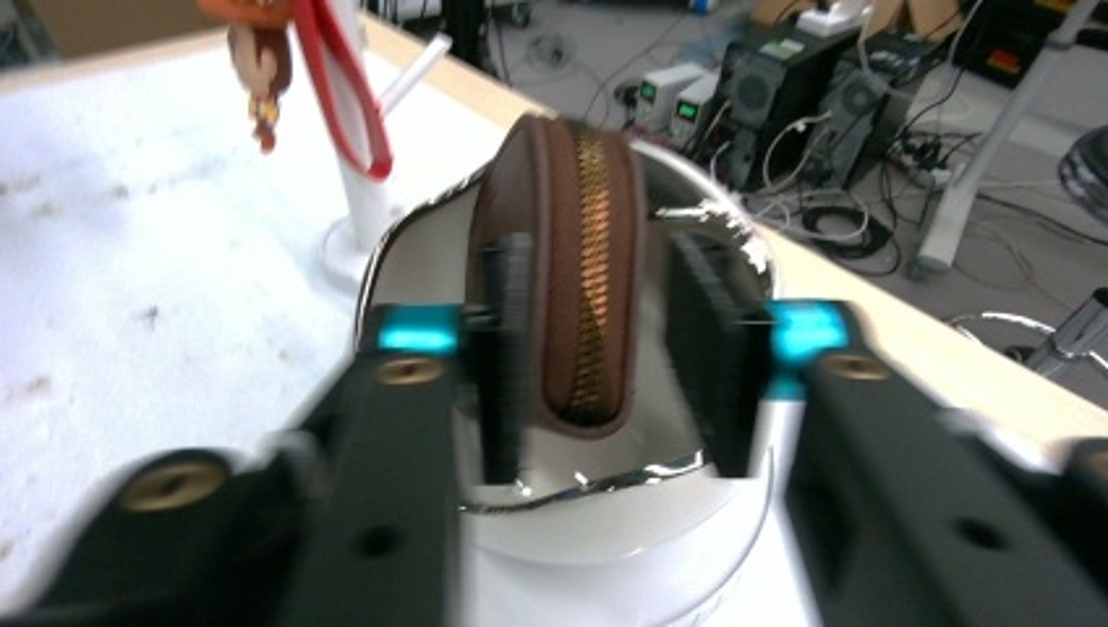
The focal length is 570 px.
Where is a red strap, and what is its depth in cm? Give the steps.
Position in the image: (325, 43)
Edge pixels: (320, 96), (365, 81)
Apparent span = √((365 - 320)² + (96 - 81)²) = 47 px
True span ≈ 1.8 cm
Depth = focal length · true span / apparent span = 570 · 1.8 / 47 = 21.8 cm
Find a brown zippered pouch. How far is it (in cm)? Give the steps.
Position in the image: (563, 189)
Edge pixels: (542, 421), (566, 121)
Apparent span = √((566 - 542)² + (421 - 121)²) = 301 px
True span ≈ 5.7 cm
Depth = focal length · true span / apparent span = 570 · 5.7 / 301 = 10.8 cm
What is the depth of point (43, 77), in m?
0.44
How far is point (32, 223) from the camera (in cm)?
31.6
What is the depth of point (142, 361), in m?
0.25
